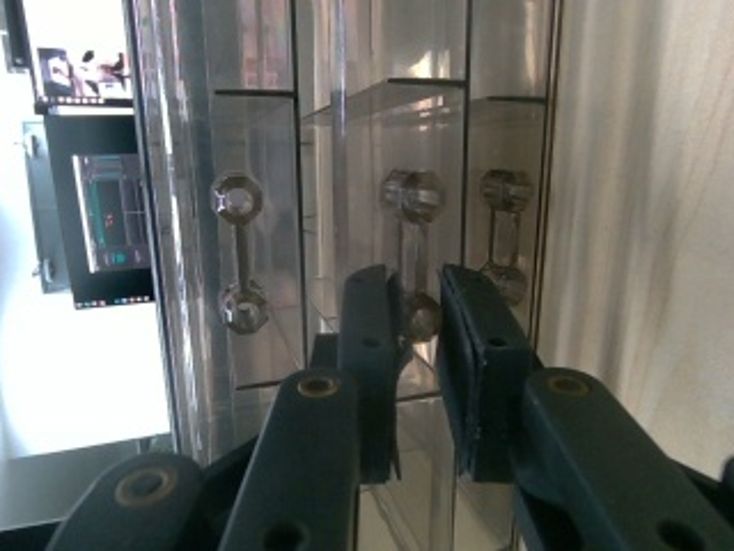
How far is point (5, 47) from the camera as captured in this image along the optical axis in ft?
10.027

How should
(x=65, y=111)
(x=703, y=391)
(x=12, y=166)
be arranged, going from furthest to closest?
(x=12, y=166), (x=65, y=111), (x=703, y=391)

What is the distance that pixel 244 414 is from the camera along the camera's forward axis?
113 mm

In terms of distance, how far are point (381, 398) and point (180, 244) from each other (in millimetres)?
63

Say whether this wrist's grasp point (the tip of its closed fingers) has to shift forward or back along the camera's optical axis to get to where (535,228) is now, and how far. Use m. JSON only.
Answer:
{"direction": "forward", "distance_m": 0.026}

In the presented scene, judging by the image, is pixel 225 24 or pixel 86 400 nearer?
pixel 225 24

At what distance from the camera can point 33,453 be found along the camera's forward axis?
11.305 feet

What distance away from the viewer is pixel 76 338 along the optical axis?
3380mm

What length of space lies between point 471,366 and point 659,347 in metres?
0.056

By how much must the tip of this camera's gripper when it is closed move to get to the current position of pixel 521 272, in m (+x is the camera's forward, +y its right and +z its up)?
(0.026, 0.033, 0.007)

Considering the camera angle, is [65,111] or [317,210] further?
[65,111]

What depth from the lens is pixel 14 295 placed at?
128.20 inches

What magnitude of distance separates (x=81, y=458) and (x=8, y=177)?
6.536 ft

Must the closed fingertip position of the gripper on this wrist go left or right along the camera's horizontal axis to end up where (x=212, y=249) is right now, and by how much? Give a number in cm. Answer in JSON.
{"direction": "left", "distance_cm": 4.6}

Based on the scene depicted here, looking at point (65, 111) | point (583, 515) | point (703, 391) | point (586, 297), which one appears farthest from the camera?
point (65, 111)

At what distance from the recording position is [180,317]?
11.6 cm

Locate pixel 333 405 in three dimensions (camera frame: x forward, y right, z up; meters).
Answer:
(0.066, -0.004, -0.017)

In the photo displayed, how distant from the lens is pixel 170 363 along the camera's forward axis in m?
0.120

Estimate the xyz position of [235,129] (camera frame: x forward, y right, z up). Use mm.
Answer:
(112, -30, 33)

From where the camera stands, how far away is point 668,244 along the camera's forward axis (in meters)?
0.105

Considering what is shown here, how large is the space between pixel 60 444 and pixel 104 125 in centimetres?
294.7

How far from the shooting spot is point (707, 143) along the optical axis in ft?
0.312

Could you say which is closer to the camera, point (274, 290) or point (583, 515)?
point (583, 515)

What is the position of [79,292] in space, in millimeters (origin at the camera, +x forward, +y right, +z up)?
(1575, -920, -55)

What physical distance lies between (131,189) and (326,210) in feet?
5.278

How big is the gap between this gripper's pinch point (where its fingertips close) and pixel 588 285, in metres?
0.049

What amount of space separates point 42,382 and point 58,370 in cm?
12.7
